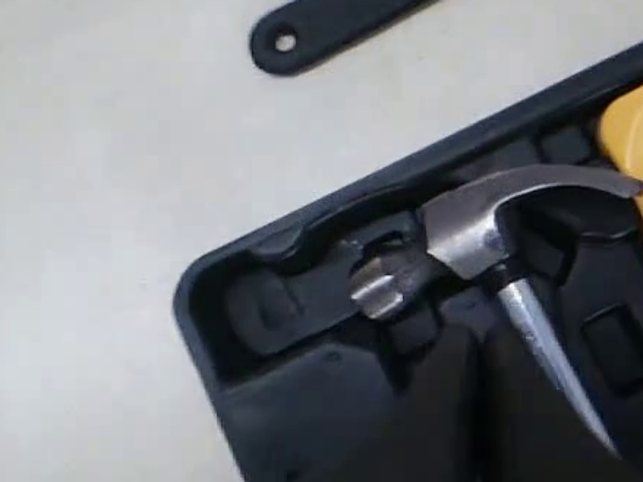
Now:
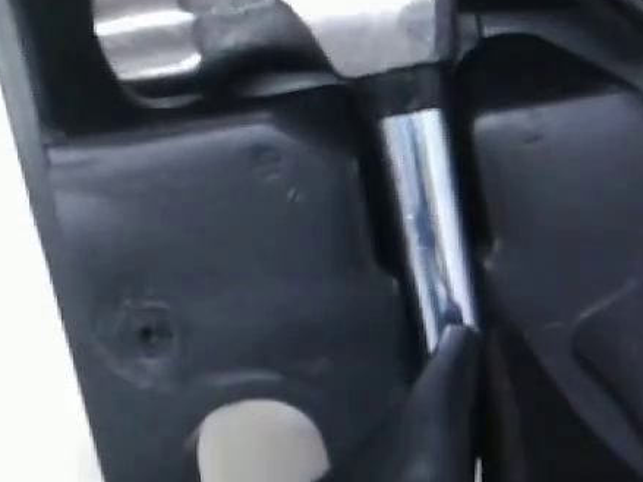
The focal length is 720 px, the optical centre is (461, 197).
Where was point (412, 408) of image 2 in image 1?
on the gripper
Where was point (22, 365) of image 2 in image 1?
out of view
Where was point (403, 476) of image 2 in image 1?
on the gripper
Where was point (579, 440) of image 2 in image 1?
on the gripper
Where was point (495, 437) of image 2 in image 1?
on the gripper
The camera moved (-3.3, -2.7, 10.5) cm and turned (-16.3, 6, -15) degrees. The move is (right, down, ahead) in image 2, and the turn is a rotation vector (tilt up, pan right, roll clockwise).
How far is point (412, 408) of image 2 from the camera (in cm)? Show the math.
In image 1: it moves with the camera, so can't triangulate
Depth by eye ≈ 8.8 cm
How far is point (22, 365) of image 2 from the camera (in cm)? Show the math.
In image 1: out of view, so can't triangulate
Depth by eye ≈ 14.6 cm
